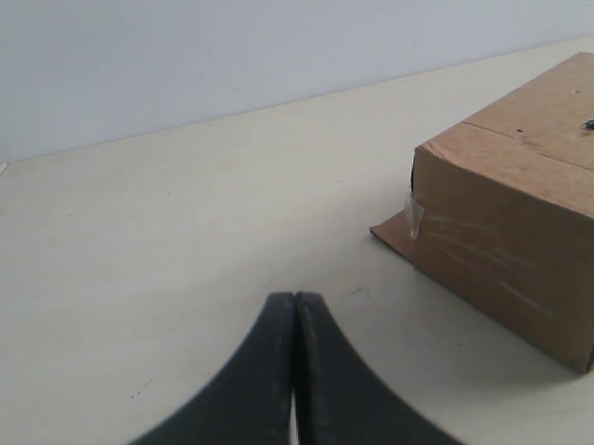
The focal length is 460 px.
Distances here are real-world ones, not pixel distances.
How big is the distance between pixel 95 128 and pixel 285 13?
308 mm

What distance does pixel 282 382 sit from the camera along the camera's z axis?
78 millimetres

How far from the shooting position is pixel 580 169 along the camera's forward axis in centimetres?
25.7

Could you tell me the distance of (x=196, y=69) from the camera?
2.027ft

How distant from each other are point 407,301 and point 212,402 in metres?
0.288

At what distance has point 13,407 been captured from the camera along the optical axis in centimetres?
33.3

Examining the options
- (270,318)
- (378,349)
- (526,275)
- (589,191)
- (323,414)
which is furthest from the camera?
(378,349)

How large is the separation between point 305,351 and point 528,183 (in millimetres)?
211

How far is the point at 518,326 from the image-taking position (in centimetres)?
29.7

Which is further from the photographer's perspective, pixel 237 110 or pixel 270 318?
pixel 237 110

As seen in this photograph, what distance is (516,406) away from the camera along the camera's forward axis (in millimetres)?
270

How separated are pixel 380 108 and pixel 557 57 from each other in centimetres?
25.2

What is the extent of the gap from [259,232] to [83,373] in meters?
0.181

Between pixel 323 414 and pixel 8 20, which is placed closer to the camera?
pixel 323 414

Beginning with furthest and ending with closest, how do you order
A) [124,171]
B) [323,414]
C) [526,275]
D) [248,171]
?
1. [124,171]
2. [248,171]
3. [526,275]
4. [323,414]

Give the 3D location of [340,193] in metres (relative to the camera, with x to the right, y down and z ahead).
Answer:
(0.044, -0.029, 0.464)

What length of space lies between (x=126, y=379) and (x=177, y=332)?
0.047 m

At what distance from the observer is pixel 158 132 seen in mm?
665

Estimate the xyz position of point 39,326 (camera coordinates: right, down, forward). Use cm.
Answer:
(-21.4, 8.6, 39.3)

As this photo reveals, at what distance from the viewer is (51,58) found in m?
0.585

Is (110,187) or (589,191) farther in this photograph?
(110,187)

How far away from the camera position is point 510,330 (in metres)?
0.306

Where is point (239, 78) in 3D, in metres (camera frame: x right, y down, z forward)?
(-0.079, -0.198, 0.635)
